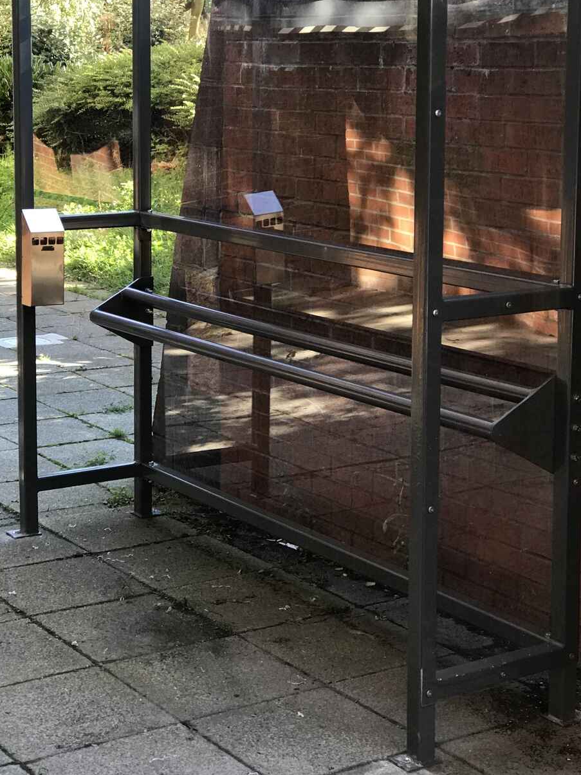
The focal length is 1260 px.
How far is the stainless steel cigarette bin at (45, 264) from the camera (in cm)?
472.7
